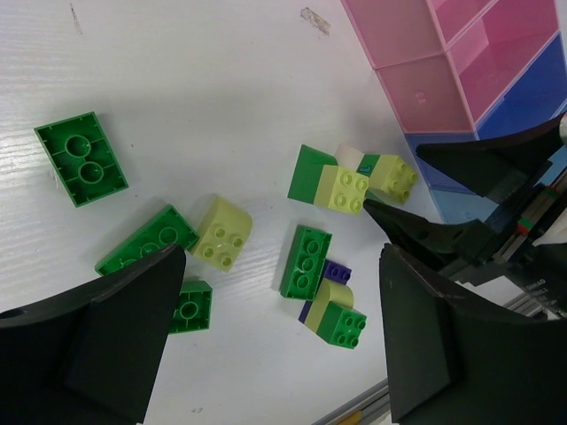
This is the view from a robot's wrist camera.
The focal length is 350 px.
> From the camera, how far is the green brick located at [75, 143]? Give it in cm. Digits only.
19.8
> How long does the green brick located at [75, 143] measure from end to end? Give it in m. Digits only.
0.047
